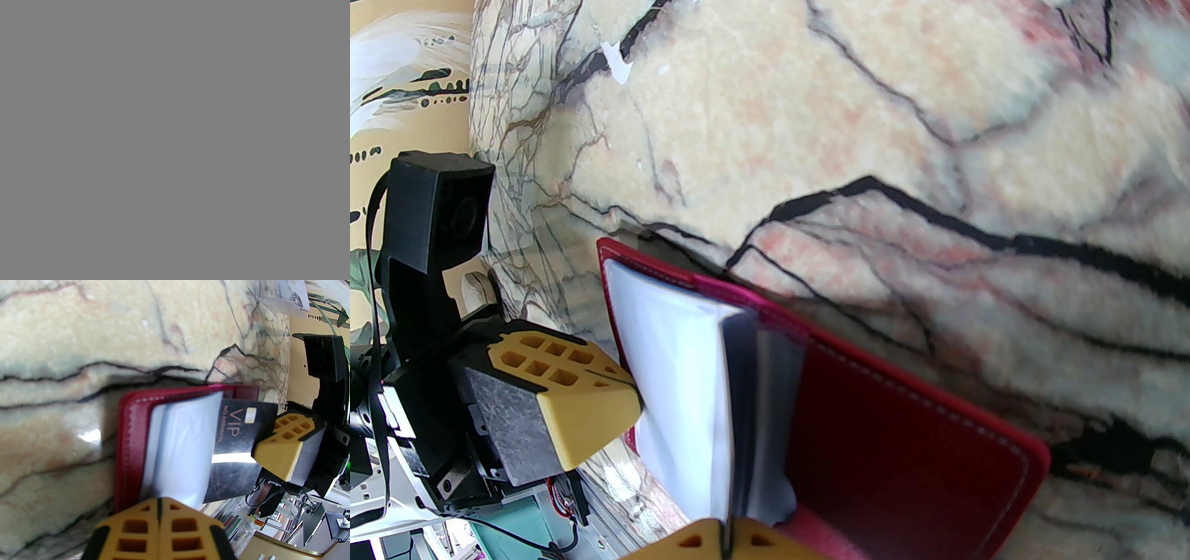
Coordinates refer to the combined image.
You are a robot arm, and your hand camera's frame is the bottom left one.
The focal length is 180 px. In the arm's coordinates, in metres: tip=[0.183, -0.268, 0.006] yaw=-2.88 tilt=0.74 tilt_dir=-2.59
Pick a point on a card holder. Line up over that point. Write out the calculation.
Card holder: pixel (131, 444)
Where the gripper would land: (145, 496)
Offset right in the picture ≈ -0.012 m
Offset up in the picture ≈ 0.037 m
Picture right, in the arm's axes = (cos(yaw), sin(yaw)) = (cos(-2.88), sin(-2.88)) = (-0.966, -0.259)
Picture up, in the arm's axes = (-sin(yaw), cos(yaw)) = (0.259, -0.966)
Move = offset right × picture right + offset up × picture up = -0.012 × (-0.966, -0.259) + 0.037 × (0.259, -0.966) = (0.021, -0.033) m
New position = tip + move = (0.183, -0.268) + (0.021, -0.033) = (0.204, -0.301) m
Length of the move = √(0.021² + (-0.033)²) = 0.039 m
Lined up before the move (within 0.02 m)? 0.039 ≥ 0.02, so no
